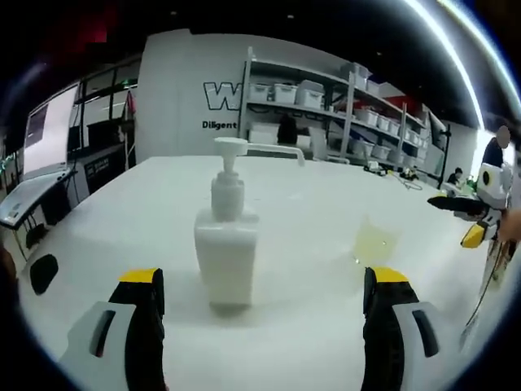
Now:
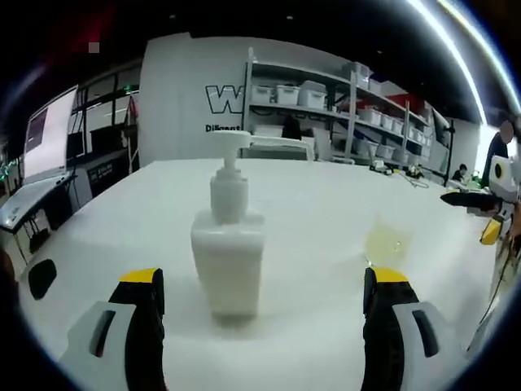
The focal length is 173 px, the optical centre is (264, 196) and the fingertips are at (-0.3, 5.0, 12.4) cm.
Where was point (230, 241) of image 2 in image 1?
[228, 237]
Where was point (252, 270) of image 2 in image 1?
[247, 265]
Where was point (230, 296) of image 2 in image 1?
[228, 287]
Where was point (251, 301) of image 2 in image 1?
[246, 293]
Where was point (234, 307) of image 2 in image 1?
[231, 298]
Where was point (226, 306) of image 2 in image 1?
[224, 298]
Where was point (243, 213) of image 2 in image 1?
[240, 212]
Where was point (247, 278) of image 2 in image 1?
[243, 273]
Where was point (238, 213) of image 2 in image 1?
[234, 213]
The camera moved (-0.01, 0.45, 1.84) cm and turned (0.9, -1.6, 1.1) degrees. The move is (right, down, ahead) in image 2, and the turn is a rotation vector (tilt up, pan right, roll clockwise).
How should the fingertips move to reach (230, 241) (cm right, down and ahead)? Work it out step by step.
In image 1: (228, 237)
Lens distortion: small
Corrected for the turn = (228, 237) rotated by (-0.9, 1.6, -1.1) degrees = (234, 240)
Disparity in x = 234 - 230 = 4 px, too small to triangulate
Depth ≈ 12.1 cm
Right of the camera ≈ -2.4 cm
Down from the camera ≈ 3.3 cm
From the fingertips = (right, down, depth) - fingertips = (-2.4, 3.3, 12.1) - (-0.3, 5.0, 12.4) = (-2.1, -1.7, -0.3) cm
Between the fingers? maybe
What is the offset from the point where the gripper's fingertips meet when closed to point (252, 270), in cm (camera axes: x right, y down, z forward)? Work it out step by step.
In image 1: (247, 265)
Lens distortion: small
Corrected for the turn = (247, 265) rotated by (-0.9, 1.6, -1.1) degrees = (253, 268)
Disparity in y = 268 - 270 = -2 px, too small to triangulate
Depth ≈ 12.9 cm
Right of the camera ≈ -0.9 cm
Down from the camera ≈ 6.0 cm
From the fingertips = (right, down, depth) - fingertips = (-0.9, 6.0, 12.9) - (-0.3, 5.0, 12.4) = (-0.6, 1.0, 0.5) cm
Between the fingers? yes
